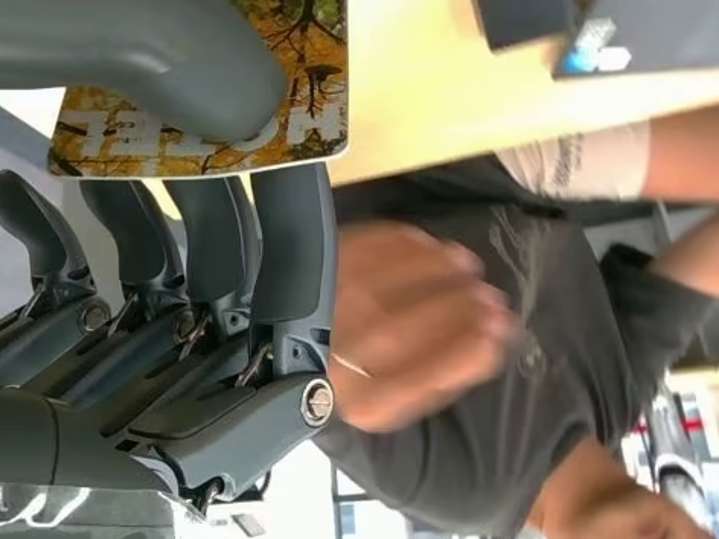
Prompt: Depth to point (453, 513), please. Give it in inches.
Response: 24.8 inches

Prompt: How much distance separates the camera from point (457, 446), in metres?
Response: 0.625 metres

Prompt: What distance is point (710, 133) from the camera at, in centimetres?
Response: 63.4 centimetres

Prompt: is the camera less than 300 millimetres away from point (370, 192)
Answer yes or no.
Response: no

